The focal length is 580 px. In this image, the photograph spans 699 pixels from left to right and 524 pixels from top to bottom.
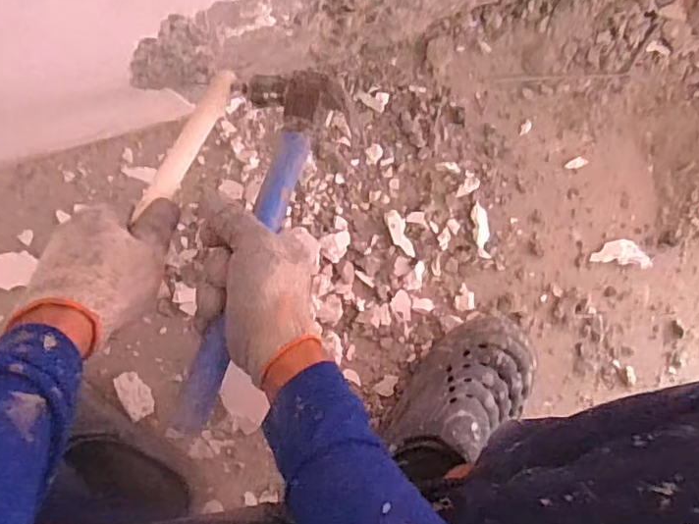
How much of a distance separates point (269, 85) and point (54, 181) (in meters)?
0.275

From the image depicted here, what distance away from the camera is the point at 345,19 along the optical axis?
0.594 meters

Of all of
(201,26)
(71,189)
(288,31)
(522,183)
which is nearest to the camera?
(201,26)

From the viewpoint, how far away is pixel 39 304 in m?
0.365

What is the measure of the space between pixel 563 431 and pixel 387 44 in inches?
17.99

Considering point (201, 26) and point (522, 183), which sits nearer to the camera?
point (201, 26)

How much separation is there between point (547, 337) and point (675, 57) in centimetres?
35.7

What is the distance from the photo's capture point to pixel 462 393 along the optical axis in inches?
23.61

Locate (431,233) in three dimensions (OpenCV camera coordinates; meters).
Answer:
(0.093, -0.030, 0.675)

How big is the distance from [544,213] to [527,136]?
0.091 metres

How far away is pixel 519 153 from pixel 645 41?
19.4cm

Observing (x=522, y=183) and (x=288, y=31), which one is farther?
(x=522, y=183)

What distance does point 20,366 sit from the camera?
0.327 m

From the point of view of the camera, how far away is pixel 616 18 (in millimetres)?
698

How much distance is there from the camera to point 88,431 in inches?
20.47

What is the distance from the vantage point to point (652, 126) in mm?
721

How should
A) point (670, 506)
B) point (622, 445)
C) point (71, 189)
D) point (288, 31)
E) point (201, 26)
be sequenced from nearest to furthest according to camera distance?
point (670, 506) → point (622, 445) → point (201, 26) → point (288, 31) → point (71, 189)

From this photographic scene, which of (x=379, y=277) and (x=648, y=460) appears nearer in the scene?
(x=648, y=460)

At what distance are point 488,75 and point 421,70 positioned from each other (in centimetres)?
8.1

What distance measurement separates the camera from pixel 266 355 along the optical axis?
0.407 metres

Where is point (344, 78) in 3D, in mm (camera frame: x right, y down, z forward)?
(-7, -200, 669)

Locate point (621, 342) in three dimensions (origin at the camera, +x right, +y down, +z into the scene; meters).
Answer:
(0.331, 0.102, 0.707)

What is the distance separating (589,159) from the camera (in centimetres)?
70.8
